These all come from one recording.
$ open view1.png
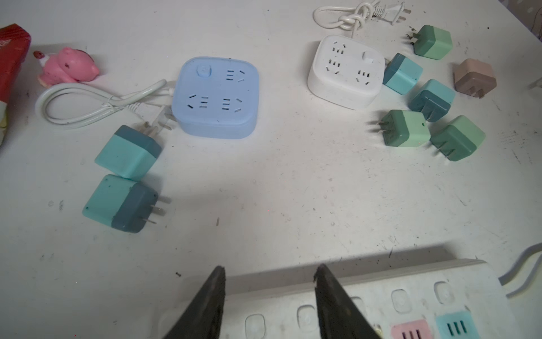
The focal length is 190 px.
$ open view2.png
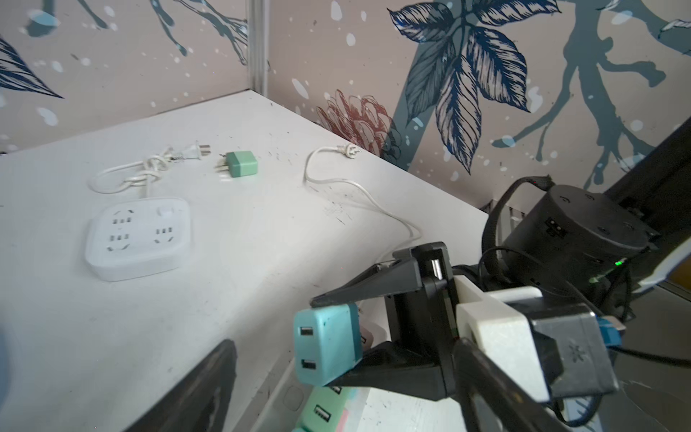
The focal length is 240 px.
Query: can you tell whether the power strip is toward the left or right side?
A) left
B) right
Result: A
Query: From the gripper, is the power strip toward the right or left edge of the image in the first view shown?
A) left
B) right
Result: B
